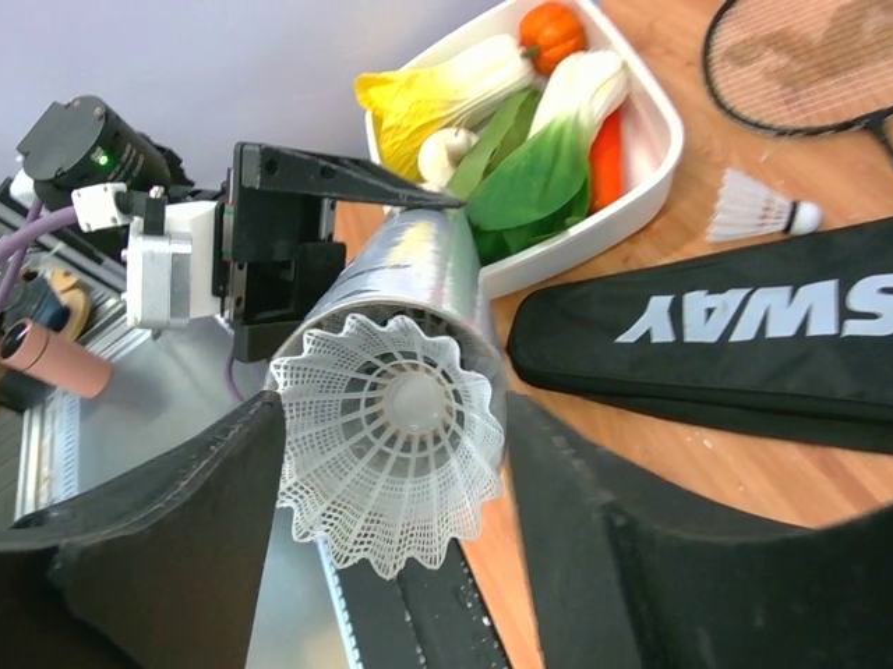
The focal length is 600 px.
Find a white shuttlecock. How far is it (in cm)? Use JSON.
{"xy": [755, 212], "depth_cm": 47.3}
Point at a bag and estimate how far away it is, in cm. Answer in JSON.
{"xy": [812, 337], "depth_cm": 43.2}
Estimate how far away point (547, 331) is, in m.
0.537
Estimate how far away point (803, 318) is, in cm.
44.1
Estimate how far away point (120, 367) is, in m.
0.883
